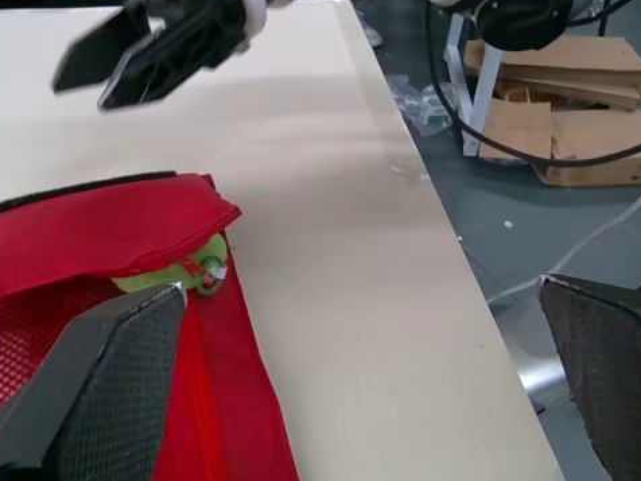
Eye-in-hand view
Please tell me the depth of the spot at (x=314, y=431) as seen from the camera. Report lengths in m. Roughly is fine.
0.26 m.

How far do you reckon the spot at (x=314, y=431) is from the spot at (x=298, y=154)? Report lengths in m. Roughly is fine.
0.22 m.

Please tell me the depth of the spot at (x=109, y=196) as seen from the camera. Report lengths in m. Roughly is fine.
0.30 m.

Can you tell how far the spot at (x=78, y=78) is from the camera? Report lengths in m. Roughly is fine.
0.31 m.

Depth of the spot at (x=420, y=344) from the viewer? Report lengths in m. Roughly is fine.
0.30 m.

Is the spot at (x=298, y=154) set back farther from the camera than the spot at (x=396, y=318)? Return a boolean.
True

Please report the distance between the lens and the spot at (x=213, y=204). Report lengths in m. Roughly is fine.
0.29 m.

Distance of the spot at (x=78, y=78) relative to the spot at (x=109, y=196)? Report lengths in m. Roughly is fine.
0.08 m.

